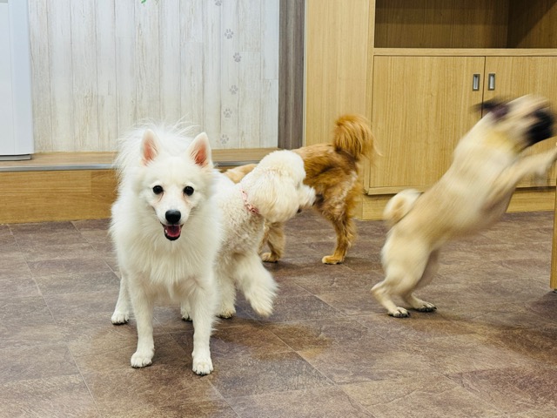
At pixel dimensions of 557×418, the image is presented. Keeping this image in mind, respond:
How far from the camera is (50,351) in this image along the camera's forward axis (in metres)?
2.49

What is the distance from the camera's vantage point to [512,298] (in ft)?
10.4

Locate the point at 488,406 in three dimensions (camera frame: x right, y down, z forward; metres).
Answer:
(0.59, 0.55, 2.10)

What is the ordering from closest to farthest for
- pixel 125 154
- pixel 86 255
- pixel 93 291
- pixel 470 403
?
pixel 470 403
pixel 125 154
pixel 93 291
pixel 86 255

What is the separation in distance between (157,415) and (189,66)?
12.7ft

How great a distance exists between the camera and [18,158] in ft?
15.7

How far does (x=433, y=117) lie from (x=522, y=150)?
7.51 ft

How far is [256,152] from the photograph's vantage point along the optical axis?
218 inches

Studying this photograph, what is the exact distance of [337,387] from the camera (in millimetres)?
2219

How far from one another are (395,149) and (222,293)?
7.36 feet

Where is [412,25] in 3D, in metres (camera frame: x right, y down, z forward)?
(1.00, -1.36, 5.53)

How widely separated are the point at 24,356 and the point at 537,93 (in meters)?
3.86

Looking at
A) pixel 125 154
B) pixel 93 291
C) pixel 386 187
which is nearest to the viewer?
pixel 125 154

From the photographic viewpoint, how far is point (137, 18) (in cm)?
534

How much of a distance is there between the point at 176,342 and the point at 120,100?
319 centimetres

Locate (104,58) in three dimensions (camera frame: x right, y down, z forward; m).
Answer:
(-1.24, -1.07, 5.32)

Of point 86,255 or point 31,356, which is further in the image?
point 86,255

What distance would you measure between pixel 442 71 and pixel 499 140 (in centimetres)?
230

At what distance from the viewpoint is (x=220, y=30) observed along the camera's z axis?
5562mm

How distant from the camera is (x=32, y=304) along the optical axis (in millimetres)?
2998

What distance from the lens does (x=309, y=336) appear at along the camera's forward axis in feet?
8.78

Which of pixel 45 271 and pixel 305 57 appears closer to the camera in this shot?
pixel 45 271

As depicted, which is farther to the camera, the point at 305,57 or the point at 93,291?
the point at 305,57
